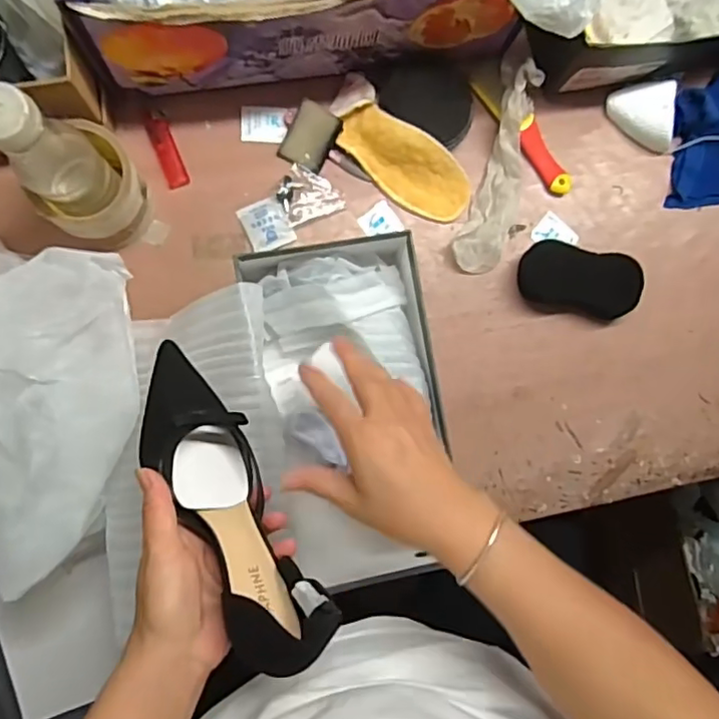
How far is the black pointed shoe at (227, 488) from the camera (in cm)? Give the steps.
Edges: (159, 345), (317, 658)
Physical span across the line of sight ≈ 24.2 cm
Apparent span = sqrt((317 - 159)^2 + (658 - 345)^2) = 351 px
Focal length ≈ 620 px
Depth = focal length * physical span / apparent span = 620 * 24.2 / 351 = 42.7 cm
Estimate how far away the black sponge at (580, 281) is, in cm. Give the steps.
Edges: (517, 268), (642, 294)
Physical span across the line of sight ≈ 13.2 cm
Apparent span = sqrt((642 - 517)^2 + (294 - 268)^2) = 128 px
Depth = focal length * physical span / apparent span = 620 * 13.2 / 128 = 63.9 cm
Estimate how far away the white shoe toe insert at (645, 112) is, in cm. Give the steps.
Edges: (656, 81), (656, 154)
Physical span across the line of sight ≈ 7.8 cm
Apparent span = 154 - 81 = 73 px
Depth = focal length * physical span / apparent span = 620 * 7.8 / 73 = 66.2 cm
